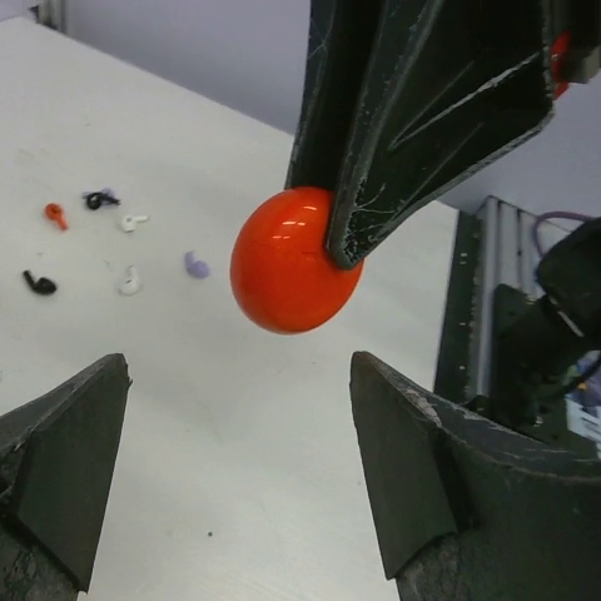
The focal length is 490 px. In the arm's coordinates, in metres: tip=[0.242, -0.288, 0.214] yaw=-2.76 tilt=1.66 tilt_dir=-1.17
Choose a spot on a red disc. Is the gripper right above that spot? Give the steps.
Red disc: at (288, 287)
Going straight down, the gripper lands at: (164, 567)
Gap right in the image ≈ 0.011 m
Gap up in the image ≈ 0.015 m
Image right, in the arm's axes = (cos(yaw), sin(yaw)) = (cos(-2.76), sin(-2.76)) = (-0.928, -0.372)
Image up, in the arm's axes = (-sin(yaw), cos(yaw)) = (0.372, -0.928)
Move = gap right × image right + gap up × image up = 0.011 × (-0.928, -0.372) + 0.015 × (0.372, -0.928) = (-0.005, -0.018) m
New position = tip + move = (0.242, -0.288) + (-0.005, -0.018) = (0.237, -0.306) m
Distance to move = √((-0.005)² + (-0.018)²) = 0.019 m
Lined up (within 0.02 m)? 0.019 < 0.02, so yes
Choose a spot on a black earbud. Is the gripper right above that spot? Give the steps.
Black earbud: at (43, 287)
Going straight down, the gripper lands at: (164, 567)
Gap right in the image ≈ -0.120 m
Gap up in the image ≈ 0.195 m
Image right, in the arm's axes = (cos(yaw), sin(yaw)) = (cos(-2.76), sin(-2.76)) = (-0.928, -0.372)
Image up, in the arm's axes = (-sin(yaw), cos(yaw)) = (0.372, -0.928)
Move = gap right × image right + gap up × image up = -0.120 × (-0.928, -0.372) + 0.195 × (0.372, -0.928) = (0.184, -0.136) m
New position = tip + move = (0.242, -0.288) + (0.184, -0.136) = (0.426, -0.424) m
Distance to move = √(0.184² + (-0.136)²) = 0.229 m
Lined up (within 0.02 m)? 0.229 ≥ 0.02, so no
